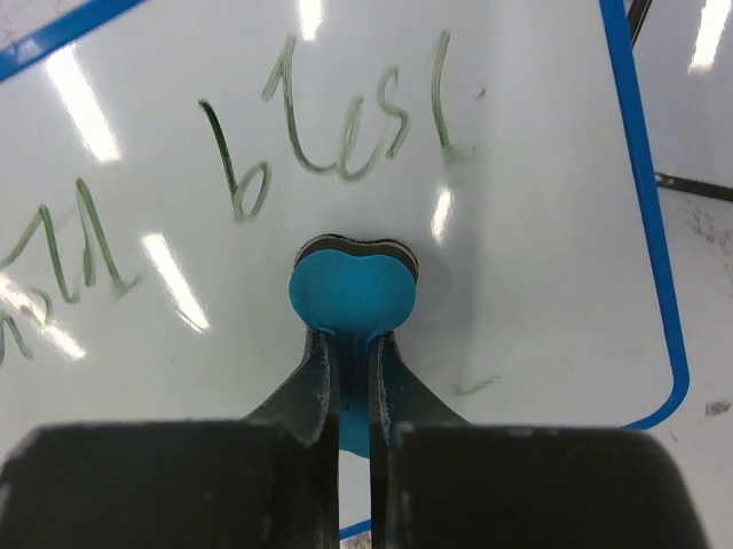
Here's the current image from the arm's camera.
- camera proximity the surface at (677, 174) vs the blue eraser at (349, 289): the blue eraser at (349, 289)
- the surface at (528, 404) vs the surface at (481, 124) farther: the surface at (528, 404)
- the surface at (448, 129) camera distance: 5.1 inches
